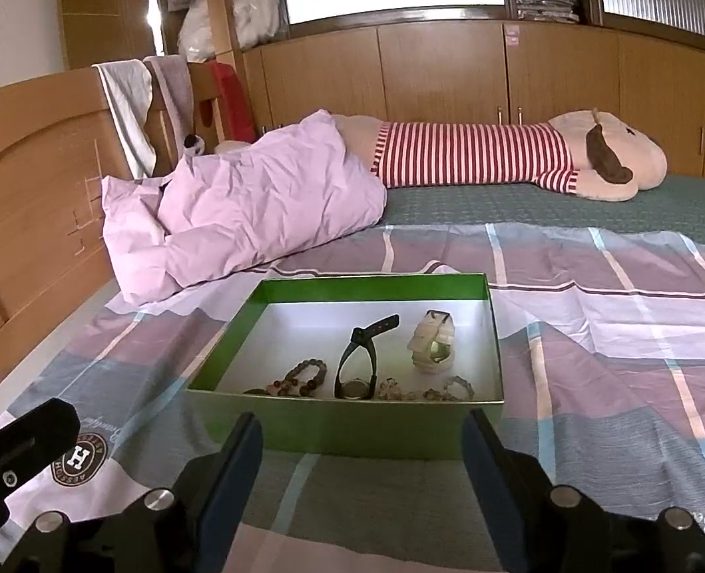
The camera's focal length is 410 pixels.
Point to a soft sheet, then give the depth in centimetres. [638, 361], 38 cm
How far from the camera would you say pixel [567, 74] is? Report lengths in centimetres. 102
